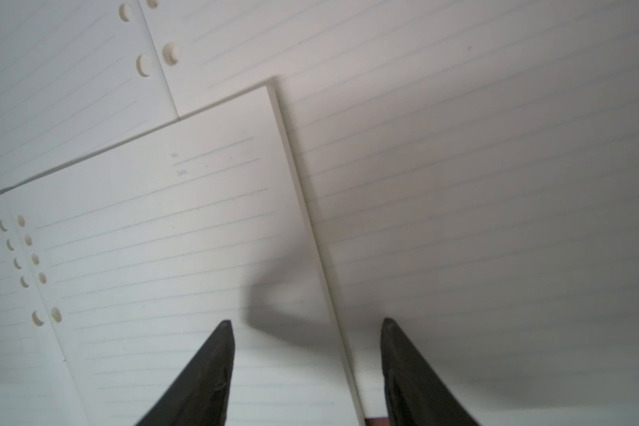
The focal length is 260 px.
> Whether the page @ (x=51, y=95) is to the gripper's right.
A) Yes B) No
B)
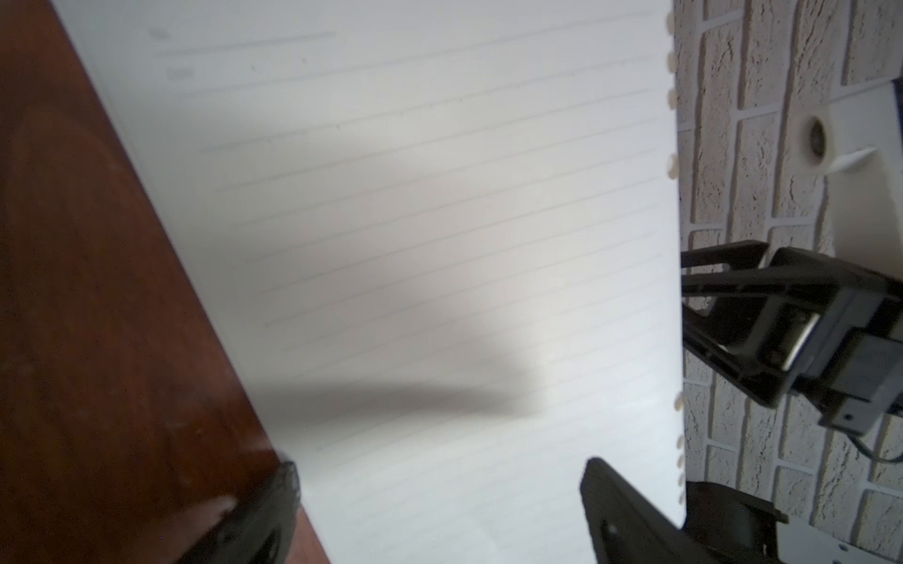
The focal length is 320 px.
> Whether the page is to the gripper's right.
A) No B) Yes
A)
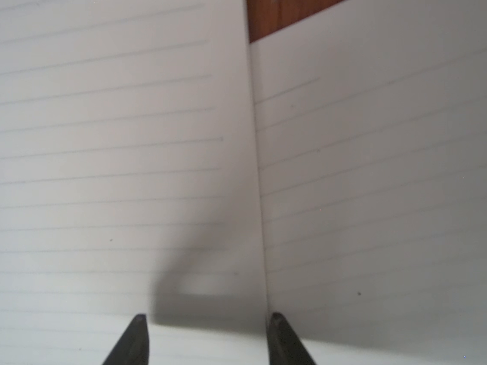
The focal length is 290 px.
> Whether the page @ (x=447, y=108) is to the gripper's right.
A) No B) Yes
B)
